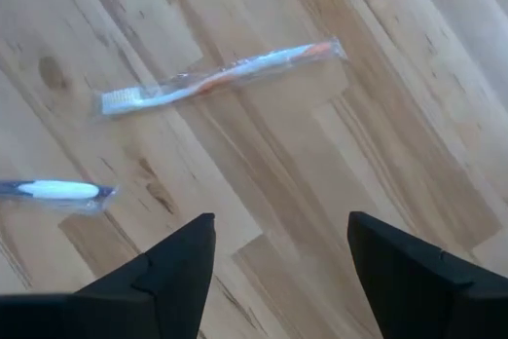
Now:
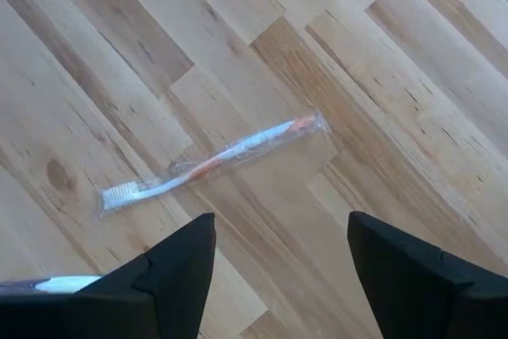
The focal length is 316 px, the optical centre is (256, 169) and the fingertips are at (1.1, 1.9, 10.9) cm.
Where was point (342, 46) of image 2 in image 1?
out of view
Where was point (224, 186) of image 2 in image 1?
[231, 103]
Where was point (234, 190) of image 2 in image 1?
[240, 109]
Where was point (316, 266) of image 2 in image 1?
[315, 196]
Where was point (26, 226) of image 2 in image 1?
[12, 124]
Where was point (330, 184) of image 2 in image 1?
[337, 116]
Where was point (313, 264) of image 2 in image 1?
[313, 193]
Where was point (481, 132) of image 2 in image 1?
[487, 83]
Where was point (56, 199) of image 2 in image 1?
[48, 98]
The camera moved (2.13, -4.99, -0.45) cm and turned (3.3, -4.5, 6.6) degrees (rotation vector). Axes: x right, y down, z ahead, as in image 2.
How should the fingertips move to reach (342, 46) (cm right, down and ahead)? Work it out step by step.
Same point in image 1: out of view, so can't triangulate
Estimated depth ≈ 26.2 cm
Right of the camera = (x − centre x) × depth ÷ focal length = (342 − 256) × 26.2 ÷ 316 = 7.1 cm
Down from the camera = (y − centre y) × depth ÷ focal length = (46 − 169) × 26.2 ÷ 316 = -10.2 cm
Offset = (right, down, depth) − fingertips = (7.1, -10.2, 26.2) − (1.1, 1.9, 10.9) = (6.0, -12.1, 15.3) cm
Between the fingers? no
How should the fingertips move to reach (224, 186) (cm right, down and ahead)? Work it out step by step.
Same point in image 1: (231, 103)
Lens distortion: small
With the camera's turn undone = (231, 103) rotated by (-3.3, 4.5, -6.6) degrees = (250, 124)
Parallax in y = 124 − 186 = -62 px
Pixels from centre = 124 − 169 = -45 px
Depth = (focal length × move down − pixels from centre × move ahead) ÷ parallax = (316 × (-4.99) − (-45) × (-0.45)) ÷ (-62) = (-1576.84 − 20.25) ÷ (-62) = -1597.09 ÷ (-62) = 25.8 cm
Right of the camera = (x − centre x) × depth ÷ focal length = (224 − 256) × 25.8 ÷ 316 = -2.6 cm
Down from the camera = (y − centre y) × depth ÷ focal length = (186 − 169) × 25.8 ÷ 316 = 1.4 cm
Offset = (right, down, depth) − fingertips = (-2.6, 1.4, 25.8) − (1.1, 1.9, 10.9) = (-3.7, -0.5, 14.9) cm
Between the fingers? no
